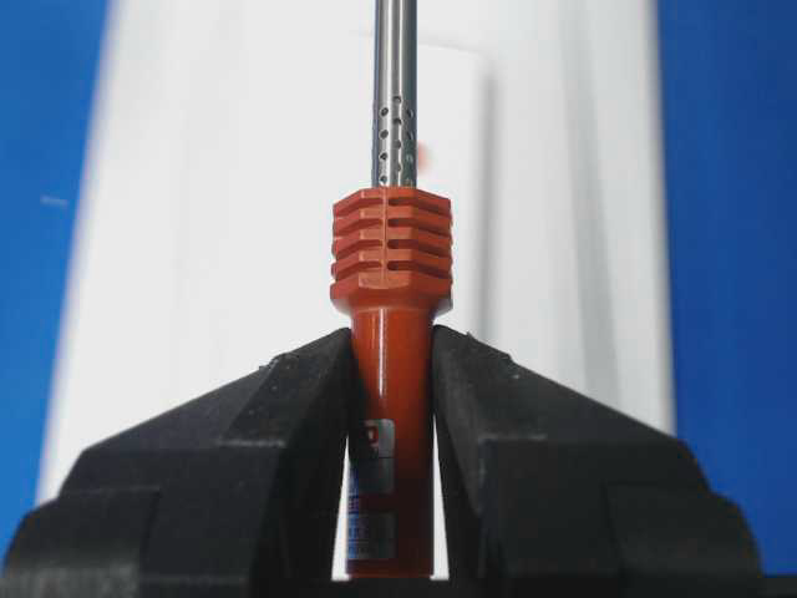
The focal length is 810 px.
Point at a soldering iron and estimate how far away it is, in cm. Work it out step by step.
Pixel: (392, 313)
Edges: (330, 289), (450, 289)
Apparent size = 450 - 330 = 120 px
True size ≈ 2.3 cm
Distance = focal length · true size / apparent size = 810 · 2.3 / 120 = 15.5 cm
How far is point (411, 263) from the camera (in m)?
0.151
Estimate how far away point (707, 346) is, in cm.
30.4
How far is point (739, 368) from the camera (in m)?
0.302
